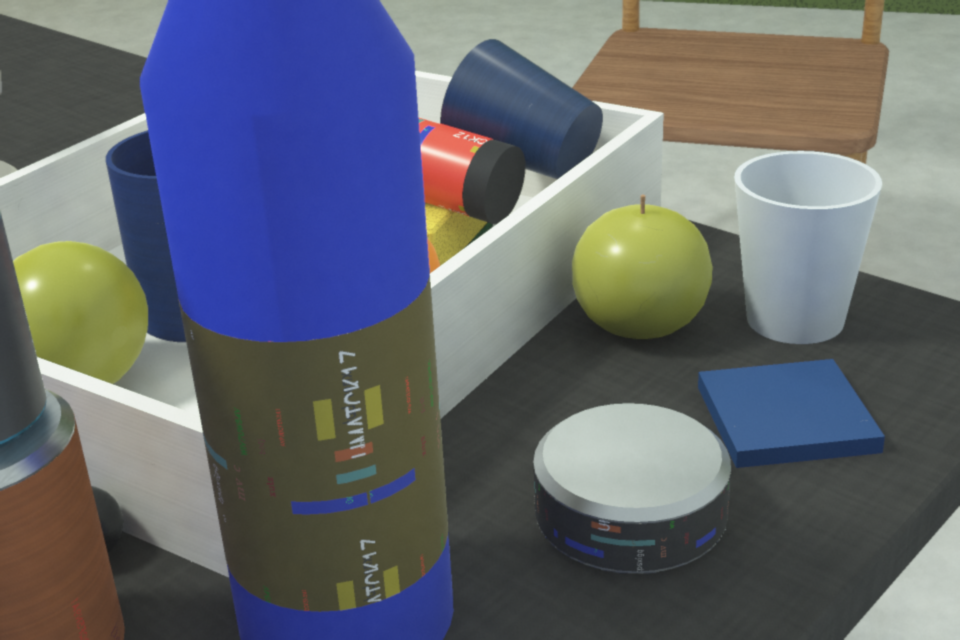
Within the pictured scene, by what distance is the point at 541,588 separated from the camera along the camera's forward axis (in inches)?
21.30

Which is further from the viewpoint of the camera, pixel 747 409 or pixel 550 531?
pixel 747 409

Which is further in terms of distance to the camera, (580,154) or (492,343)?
(580,154)

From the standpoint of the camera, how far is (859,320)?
2.363 feet

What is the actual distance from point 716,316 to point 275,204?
0.390 m

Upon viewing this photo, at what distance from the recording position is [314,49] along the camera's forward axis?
0.384 m

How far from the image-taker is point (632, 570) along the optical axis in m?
0.540

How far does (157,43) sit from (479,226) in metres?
0.425

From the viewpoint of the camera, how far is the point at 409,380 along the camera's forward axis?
0.449m

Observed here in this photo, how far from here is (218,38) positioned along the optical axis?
1.254 ft

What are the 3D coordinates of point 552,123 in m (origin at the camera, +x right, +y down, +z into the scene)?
(0.042, -0.114, 0.755)

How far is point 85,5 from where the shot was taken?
4.101 metres

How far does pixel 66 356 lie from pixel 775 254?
0.362 meters

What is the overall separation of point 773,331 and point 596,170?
135 millimetres

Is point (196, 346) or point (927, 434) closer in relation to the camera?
point (196, 346)

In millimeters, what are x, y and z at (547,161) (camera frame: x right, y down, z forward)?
(40, -93, 763)

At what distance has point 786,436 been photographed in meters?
0.611
